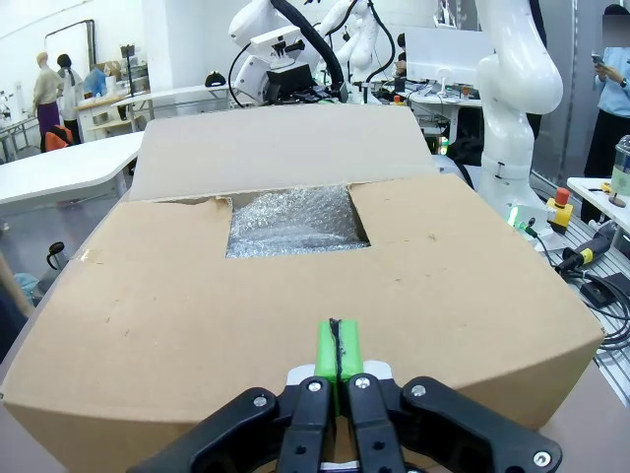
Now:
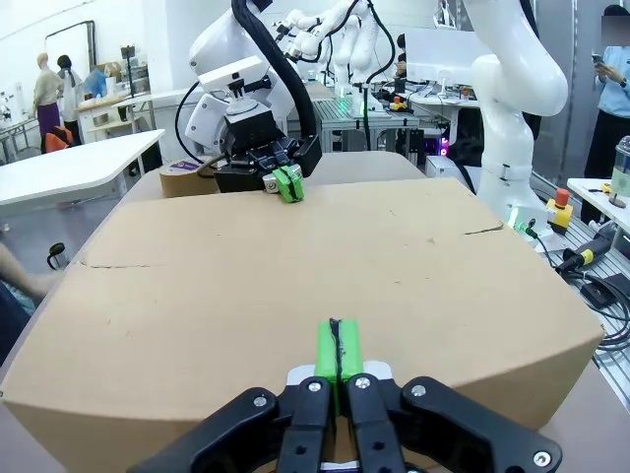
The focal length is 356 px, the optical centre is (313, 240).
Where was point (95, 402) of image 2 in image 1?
[93, 401]
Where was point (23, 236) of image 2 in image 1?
[22, 236]
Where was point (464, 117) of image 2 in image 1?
[464, 116]
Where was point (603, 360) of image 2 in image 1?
[603, 359]
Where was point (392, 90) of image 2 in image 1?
[392, 89]
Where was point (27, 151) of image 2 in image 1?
[26, 150]
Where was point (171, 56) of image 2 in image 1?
[171, 55]
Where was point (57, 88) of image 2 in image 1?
[57, 87]
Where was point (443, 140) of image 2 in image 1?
[443, 139]
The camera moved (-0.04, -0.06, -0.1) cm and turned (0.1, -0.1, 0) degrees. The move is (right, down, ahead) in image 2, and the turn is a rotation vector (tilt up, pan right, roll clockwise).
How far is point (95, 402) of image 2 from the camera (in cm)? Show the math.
Match in image 1: (93, 401)
Lens distortion: too large to triangulate
Depth by eye ≈ 13.2 cm
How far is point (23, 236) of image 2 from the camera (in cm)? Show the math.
Match in image 1: (22, 236)
Lens distortion: too large to triangulate
Depth by eye ≈ 244.5 cm
